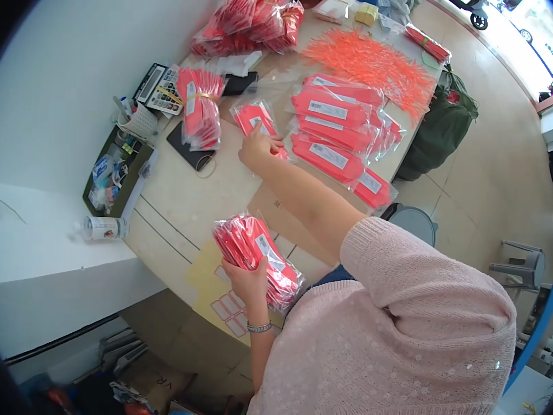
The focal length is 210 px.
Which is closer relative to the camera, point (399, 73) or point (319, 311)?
point (319, 311)

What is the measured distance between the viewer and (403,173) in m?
1.09

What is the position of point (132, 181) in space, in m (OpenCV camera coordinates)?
(-0.451, -0.079, 0.548)

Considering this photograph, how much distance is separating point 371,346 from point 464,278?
110 mm

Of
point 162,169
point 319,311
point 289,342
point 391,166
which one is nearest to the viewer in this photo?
point 289,342

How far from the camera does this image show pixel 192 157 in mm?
536

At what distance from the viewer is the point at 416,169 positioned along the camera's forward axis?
98.7 cm

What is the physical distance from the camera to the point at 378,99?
489mm

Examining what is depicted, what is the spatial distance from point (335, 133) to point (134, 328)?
2235 millimetres

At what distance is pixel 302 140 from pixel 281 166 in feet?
0.69

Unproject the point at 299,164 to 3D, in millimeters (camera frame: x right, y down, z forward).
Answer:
(57, -109, 527)

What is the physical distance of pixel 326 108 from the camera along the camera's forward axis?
478 mm

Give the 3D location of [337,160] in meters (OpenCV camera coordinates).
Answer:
(0.149, -0.115, 0.496)

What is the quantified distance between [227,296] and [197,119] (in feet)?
1.47

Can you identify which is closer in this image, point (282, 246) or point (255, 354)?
point (255, 354)

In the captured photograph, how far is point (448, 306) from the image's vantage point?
0.11m

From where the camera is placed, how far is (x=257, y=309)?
0.37 m

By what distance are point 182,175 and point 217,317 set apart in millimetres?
406

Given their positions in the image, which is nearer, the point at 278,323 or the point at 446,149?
the point at 278,323

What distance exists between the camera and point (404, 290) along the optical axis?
0.15 meters

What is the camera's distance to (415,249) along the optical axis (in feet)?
0.56

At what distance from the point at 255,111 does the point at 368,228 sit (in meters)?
0.44

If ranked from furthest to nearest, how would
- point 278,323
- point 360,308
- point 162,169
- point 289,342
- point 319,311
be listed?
point 162,169
point 278,323
point 319,311
point 289,342
point 360,308
